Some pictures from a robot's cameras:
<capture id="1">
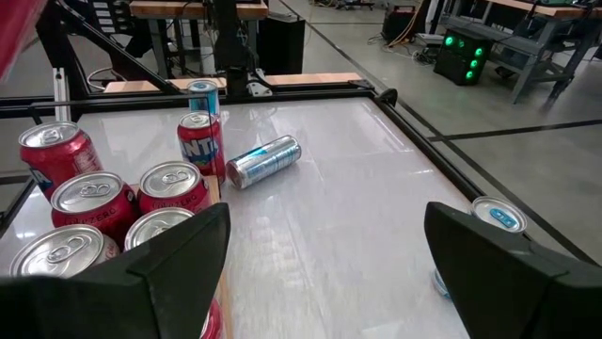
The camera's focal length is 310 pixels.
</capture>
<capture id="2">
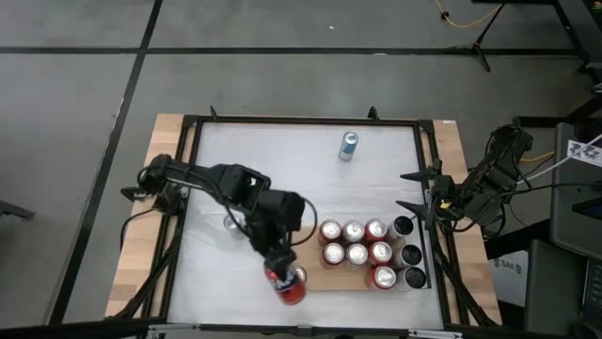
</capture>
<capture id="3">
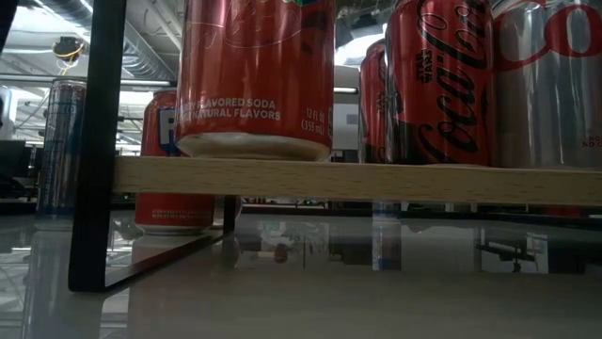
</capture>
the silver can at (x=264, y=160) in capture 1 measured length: 0.139 m
